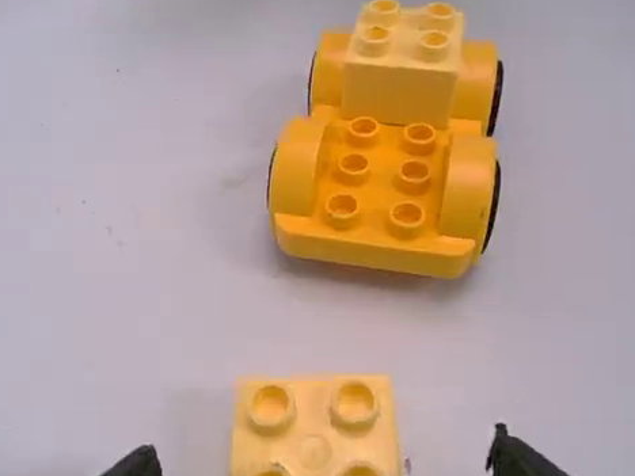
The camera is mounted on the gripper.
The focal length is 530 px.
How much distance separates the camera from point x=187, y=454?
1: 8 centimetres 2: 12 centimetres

2: 12 centimetres

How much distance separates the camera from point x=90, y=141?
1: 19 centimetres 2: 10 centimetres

1: 19 centimetres

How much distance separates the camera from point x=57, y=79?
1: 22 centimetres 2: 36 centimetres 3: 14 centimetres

1: 22 centimetres

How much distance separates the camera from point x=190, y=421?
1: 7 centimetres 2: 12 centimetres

2: 12 centimetres

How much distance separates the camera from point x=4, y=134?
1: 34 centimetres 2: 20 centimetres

2: 20 centimetres

